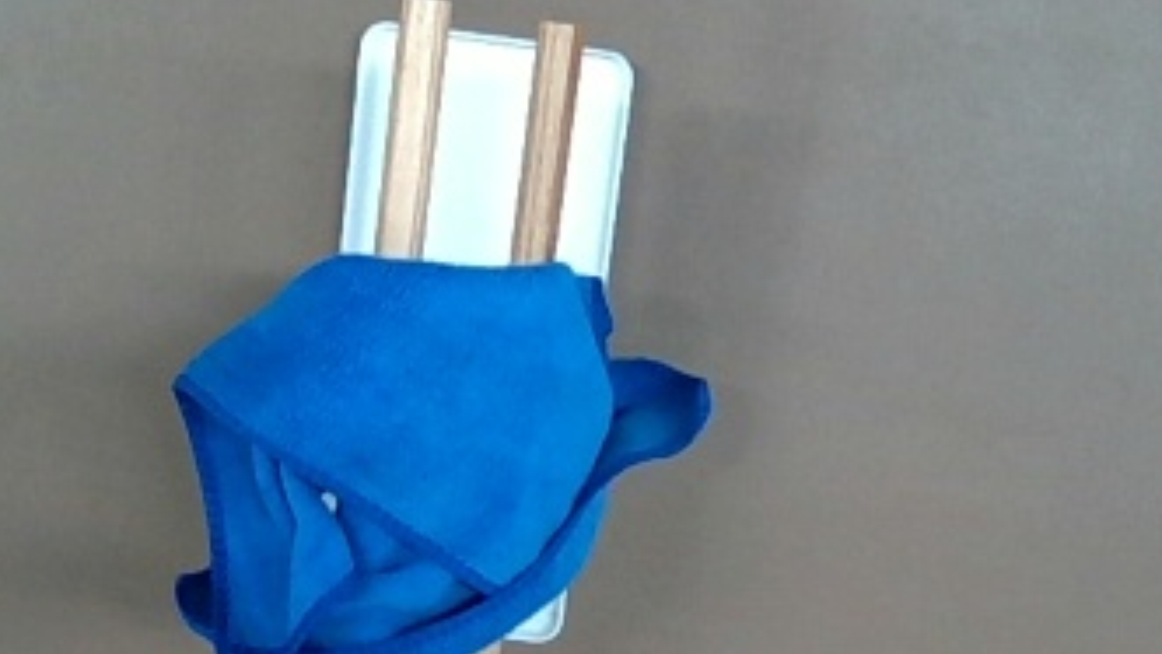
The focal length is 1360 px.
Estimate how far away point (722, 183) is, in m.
0.542
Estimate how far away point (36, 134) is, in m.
0.537
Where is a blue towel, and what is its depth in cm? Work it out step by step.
Position in the image: (411, 435)
Opposite edges: (283, 294), (529, 613)
Size in the image = sqrt((529 - 283)^2 + (613 - 294)^2) = 403 px
Actual size ≈ 13.3 cm
Depth = focal length * actual size / size in the image = 1360 * 13.3 / 403 = 44.9 cm
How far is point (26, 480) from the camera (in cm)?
56.6
